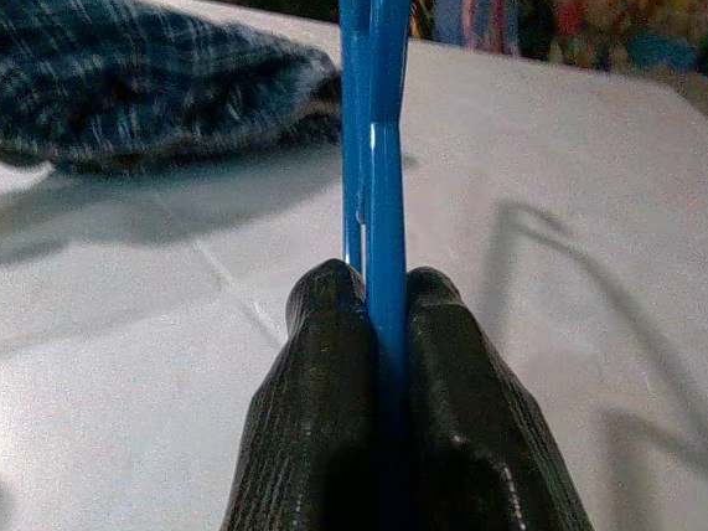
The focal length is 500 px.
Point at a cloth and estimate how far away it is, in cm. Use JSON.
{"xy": [63, 73], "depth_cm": 22.9}
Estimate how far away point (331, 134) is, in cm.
31.2
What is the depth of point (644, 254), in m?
0.252
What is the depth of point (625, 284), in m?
0.228
